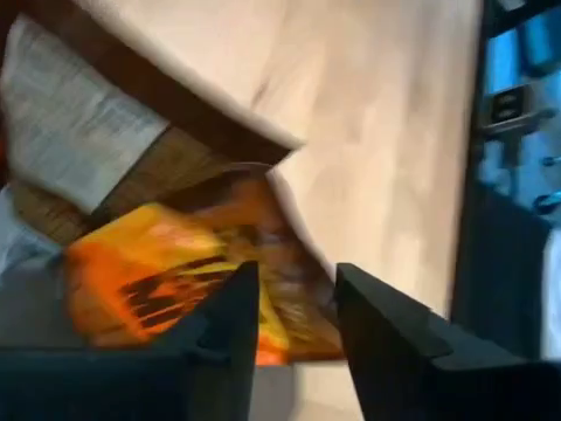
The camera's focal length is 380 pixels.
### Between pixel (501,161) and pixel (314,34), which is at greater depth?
It's pixel (501,161).

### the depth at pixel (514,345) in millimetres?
About 391 millimeters from the camera.

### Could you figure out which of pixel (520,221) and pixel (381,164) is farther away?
Pixel (520,221) lies farther out.

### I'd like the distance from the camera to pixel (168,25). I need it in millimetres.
That's 230 millimeters.

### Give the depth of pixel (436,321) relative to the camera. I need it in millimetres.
I'd estimate 72 millimeters.

